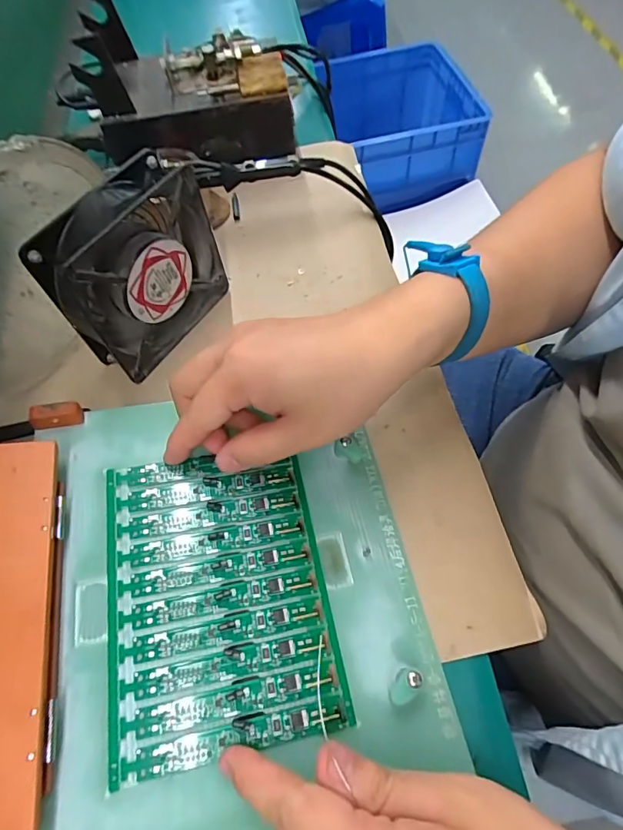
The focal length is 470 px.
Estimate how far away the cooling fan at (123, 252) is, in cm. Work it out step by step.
Endpoints: (41, 288), (192, 168)
Physical size: about 14.3 cm
Size in the image = sqrt((192 - 41)^2 + (288 - 168)^2) = 193 px
Distance = focal length * physical size / size in the image = 470 * 14.3 / 193 = 34.8 cm
